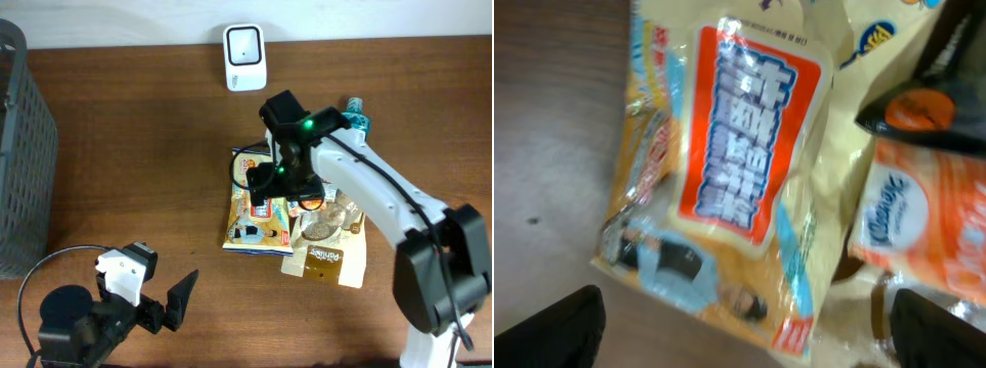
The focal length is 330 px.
### Is the orange packet located at [954, 235] positioned to the left or right of the gripper in this frame?
Right!

### Distance from the jaw tips to the orange packet located at [954, 235] along the approach axis?
Close to 2.7 cm.

